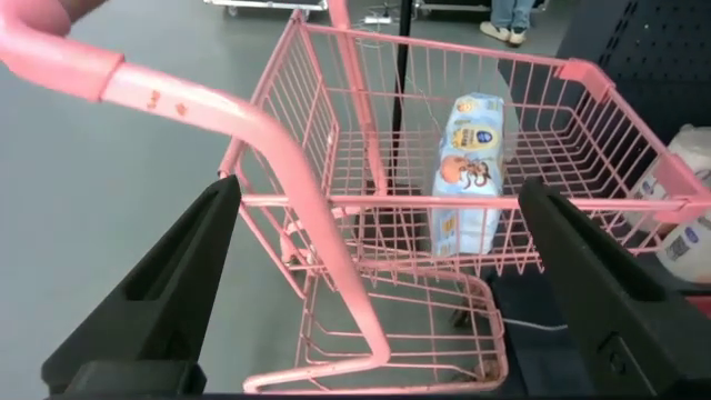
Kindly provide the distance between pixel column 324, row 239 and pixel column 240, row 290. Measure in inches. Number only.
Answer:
34.2
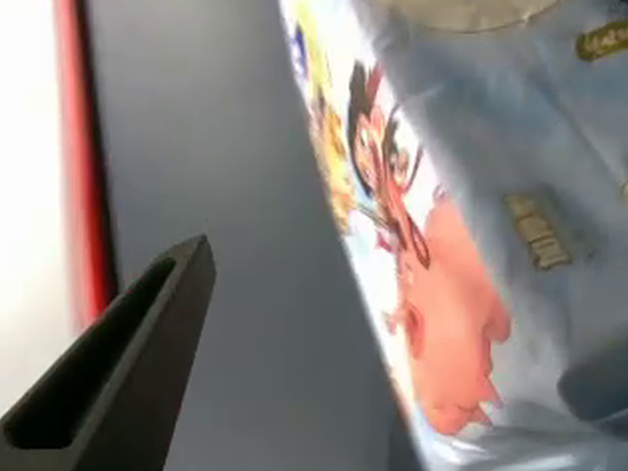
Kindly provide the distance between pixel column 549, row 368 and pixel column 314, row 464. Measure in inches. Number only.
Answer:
4.1
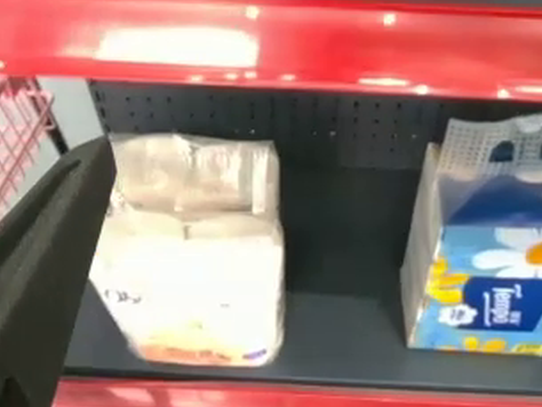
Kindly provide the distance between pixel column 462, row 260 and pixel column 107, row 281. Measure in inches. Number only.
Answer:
10.7
